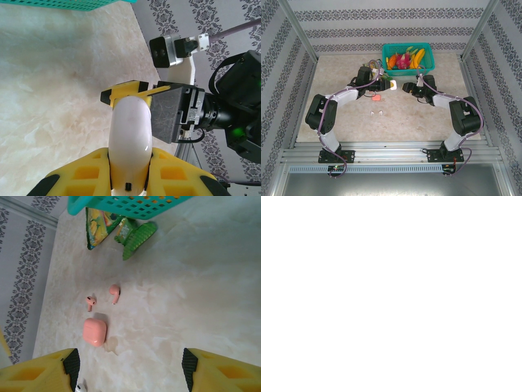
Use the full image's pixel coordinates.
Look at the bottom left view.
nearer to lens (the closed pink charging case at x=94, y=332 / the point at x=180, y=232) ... point at x=180, y=232
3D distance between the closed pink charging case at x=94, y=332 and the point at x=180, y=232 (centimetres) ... 19
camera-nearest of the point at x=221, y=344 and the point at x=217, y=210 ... point at x=221, y=344
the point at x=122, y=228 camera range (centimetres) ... 26
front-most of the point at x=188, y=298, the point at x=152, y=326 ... point at x=188, y=298
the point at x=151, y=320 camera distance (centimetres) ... 20
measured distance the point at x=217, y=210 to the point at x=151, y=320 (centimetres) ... 14
